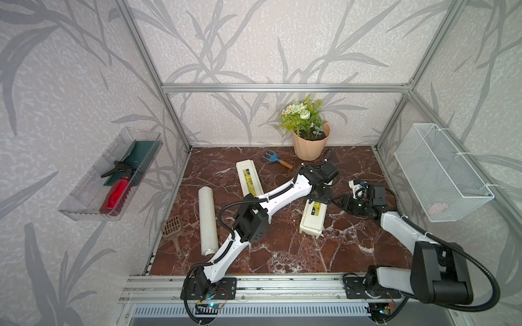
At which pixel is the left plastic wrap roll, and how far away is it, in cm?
(208, 219), 88.3 cm
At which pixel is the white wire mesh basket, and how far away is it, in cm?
(435, 186), 87.0 cm
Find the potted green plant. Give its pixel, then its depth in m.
(311, 137), 1.111 m
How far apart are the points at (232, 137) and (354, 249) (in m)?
0.880
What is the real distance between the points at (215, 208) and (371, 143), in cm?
100.3
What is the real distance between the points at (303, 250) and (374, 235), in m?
0.327
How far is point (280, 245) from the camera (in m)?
0.858
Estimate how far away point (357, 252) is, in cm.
84.1
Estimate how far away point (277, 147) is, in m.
1.229
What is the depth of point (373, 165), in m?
1.144
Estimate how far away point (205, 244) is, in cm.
81.4
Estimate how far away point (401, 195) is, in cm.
105.8
